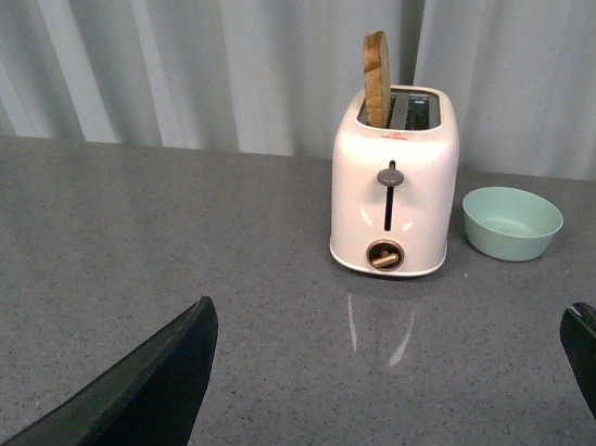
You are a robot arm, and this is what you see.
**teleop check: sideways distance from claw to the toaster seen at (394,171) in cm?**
3.4 centimeters right.

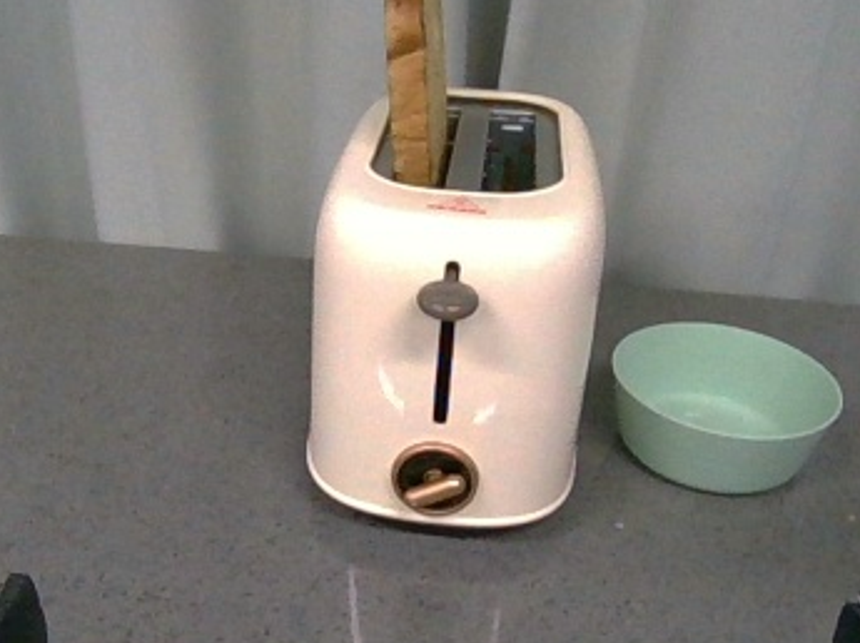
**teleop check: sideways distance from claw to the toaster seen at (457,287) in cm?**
3.6 centimeters right.

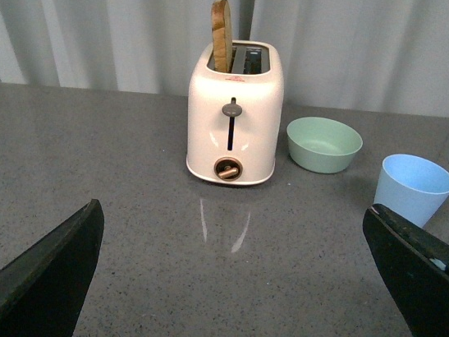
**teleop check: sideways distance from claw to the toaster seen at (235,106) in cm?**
3.2 centimeters right.

